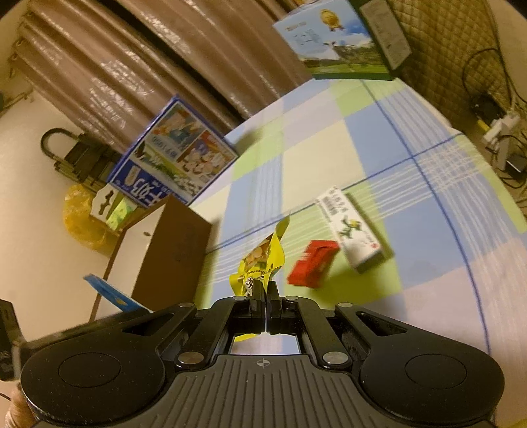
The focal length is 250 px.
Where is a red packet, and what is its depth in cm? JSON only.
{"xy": [308, 271], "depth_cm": 28.8}
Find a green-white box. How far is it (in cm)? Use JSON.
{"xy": [341, 39], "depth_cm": 38.4}
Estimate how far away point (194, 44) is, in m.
1.18
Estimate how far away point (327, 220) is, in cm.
30.0
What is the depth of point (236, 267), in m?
0.41
